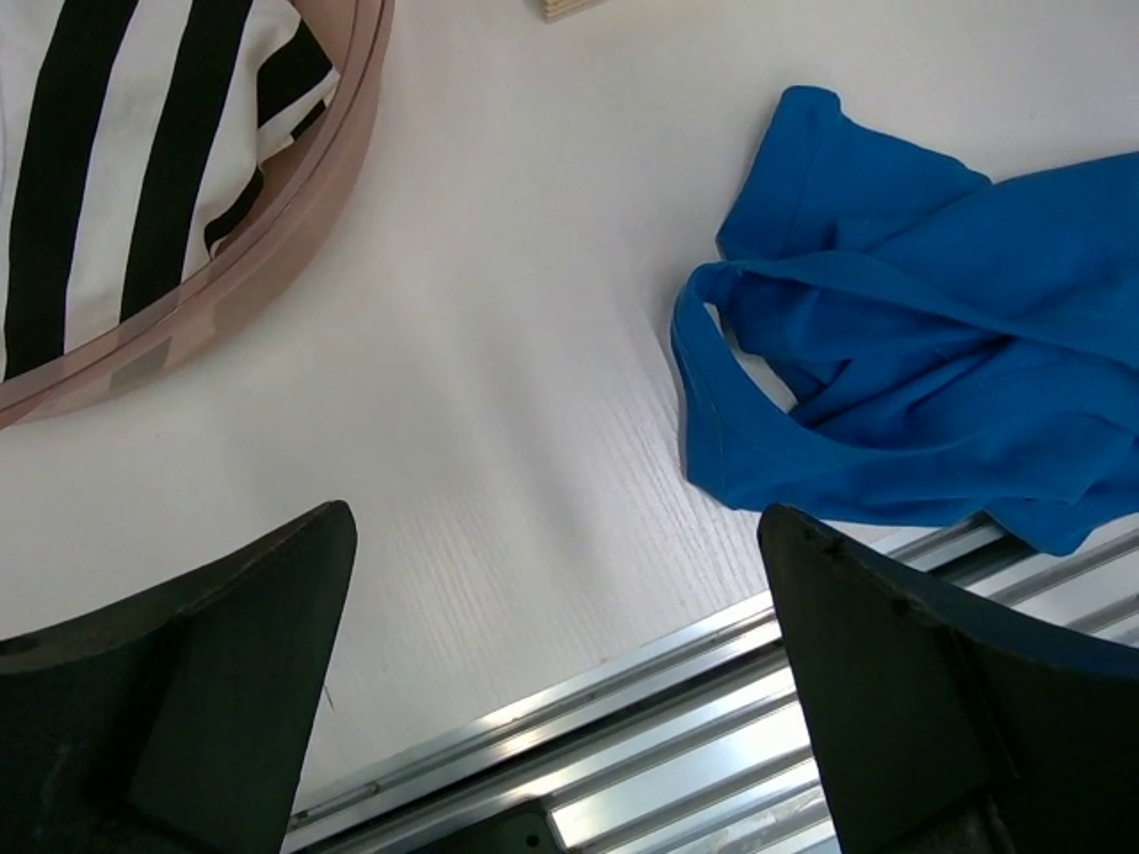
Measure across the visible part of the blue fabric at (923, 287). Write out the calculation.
Physical span: about 19.0 cm
Edges: (890, 523), (942, 155)
Span in the image = sqrt((942 - 890)^2 + (523 - 155)^2) = 372 px
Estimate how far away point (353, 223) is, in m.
0.36
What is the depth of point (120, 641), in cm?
7.6
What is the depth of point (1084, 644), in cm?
7.7
